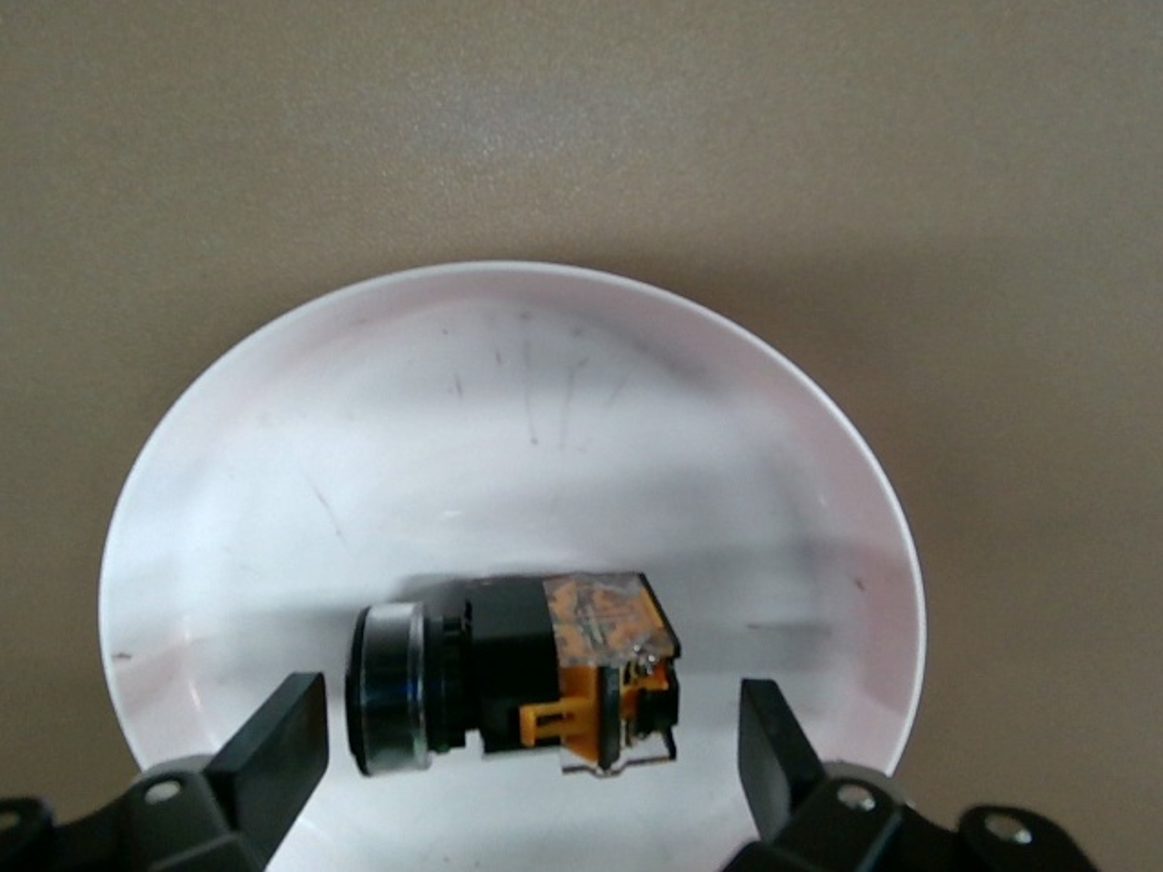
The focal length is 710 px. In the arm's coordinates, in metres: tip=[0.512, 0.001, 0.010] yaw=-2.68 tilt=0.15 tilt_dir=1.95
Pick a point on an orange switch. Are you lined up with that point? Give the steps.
Orange switch: pixel (578, 714)
Where the gripper would land: (539, 695)
Error right in the image ~ 0.009 m
Error up in the image ~ 0.010 m (measured parallel to the ground, though from here the point appears below the landing spot)
Image right, in the arm's axes = (cos(yaw), sin(yaw)) = (cos(-2.68), sin(-2.68)) = (-0.895, -0.445)
Image up, in the arm's axes = (-sin(yaw), cos(yaw)) = (0.445, -0.895)
Move = error right * image right + error up * image up = 0.009 * (-0.895, -0.445) + 0.010 * (0.445, -0.895) = (-0.004, -0.013) m
New position = tip + move = (0.512, 0.001) + (-0.004, -0.013) = (0.508, -0.012) m
Length of the move = sqrt((-0.004)**2 + (-0.013)**2) = 0.014 m
Lined up (within 0.02 m)? 0.014 < 0.02, so yes
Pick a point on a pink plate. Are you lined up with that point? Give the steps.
Pink plate: pixel (511, 418)
Where the gripper would land: (539, 695)
Error right in the image ~ -0.006 m
Error up in the image ~ 0.064 m
Image right, in the arm's axes = (cos(yaw), sin(yaw)) = (cos(-2.68), sin(-2.68)) = (-0.895, -0.445)
Image up, in the arm's axes = (-sin(yaw), cos(yaw)) = (0.445, -0.895)
Move = error right * image right + error up * image up = -0.006 * (-0.895, -0.445) + 0.064 * (0.445, -0.895) = (0.034, -0.055) m
New position = tip + move = (0.512, 0.001) + (0.034, -0.055) = (0.546, -0.054) m
Length of the move = sqrt(0.034**2 + (-0.055)**2) = 0.065 m
Lined up (within 0.02 m)? 0.065 >= 0.02, so no
